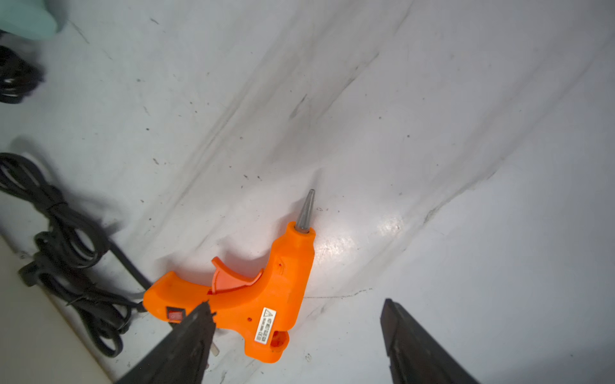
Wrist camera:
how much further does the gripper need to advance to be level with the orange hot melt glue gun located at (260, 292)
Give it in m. 0.032 m
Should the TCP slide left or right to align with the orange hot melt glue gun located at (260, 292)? left
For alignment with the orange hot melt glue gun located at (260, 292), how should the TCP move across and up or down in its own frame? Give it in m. left by 0.026 m, down by 0.025 m
